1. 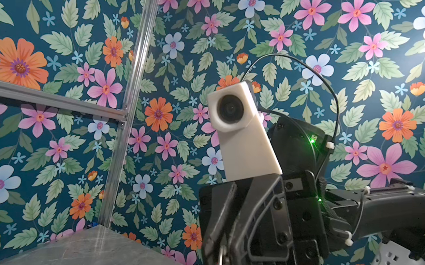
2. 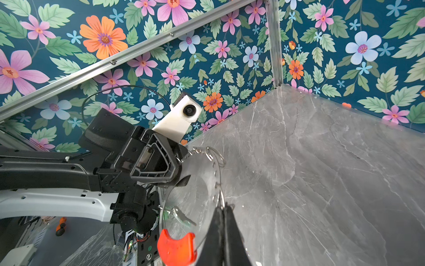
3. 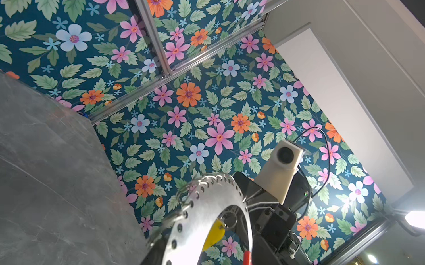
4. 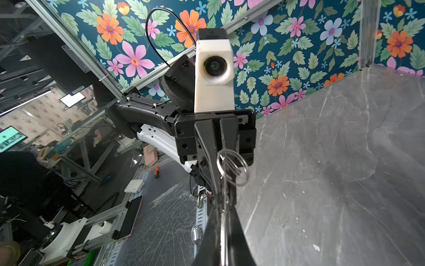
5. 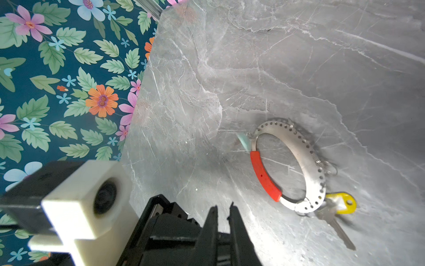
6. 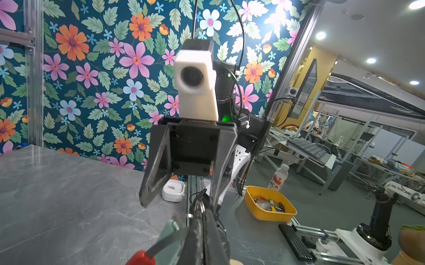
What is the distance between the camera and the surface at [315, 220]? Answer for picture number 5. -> Close to 7.9in.
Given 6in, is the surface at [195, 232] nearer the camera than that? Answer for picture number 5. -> Yes.
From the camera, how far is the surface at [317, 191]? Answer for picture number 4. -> It's roughly 15.8in from the lens.
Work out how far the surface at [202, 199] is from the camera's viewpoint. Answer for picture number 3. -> Looks like 4.0in.
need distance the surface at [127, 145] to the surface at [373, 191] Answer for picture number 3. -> It's about 43.7in.
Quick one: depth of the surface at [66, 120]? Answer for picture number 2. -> The surface at [66, 120] sits about 20.6in away.
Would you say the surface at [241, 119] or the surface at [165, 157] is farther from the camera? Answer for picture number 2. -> That would be the surface at [241, 119].
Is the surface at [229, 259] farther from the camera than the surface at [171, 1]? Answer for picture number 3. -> Yes.
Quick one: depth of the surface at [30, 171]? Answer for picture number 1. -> I'd estimate 23.5in.
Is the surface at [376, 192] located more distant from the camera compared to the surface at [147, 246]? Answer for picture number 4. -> No.
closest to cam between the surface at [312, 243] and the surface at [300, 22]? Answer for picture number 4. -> That's the surface at [312, 243].
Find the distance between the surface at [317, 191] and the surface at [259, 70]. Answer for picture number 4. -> Somewhere around 19.4in.
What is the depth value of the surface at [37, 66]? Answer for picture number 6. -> 23.5in or so.
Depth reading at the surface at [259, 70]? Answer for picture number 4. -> Estimated at 26.6in.
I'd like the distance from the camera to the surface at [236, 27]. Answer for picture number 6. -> 24.4in.
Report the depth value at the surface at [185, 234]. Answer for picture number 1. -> The surface at [185, 234] sits about 30.2in away.
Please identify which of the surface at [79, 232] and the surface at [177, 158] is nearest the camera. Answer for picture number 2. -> The surface at [177, 158].
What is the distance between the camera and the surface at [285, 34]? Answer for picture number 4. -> Estimated at 23.8in.
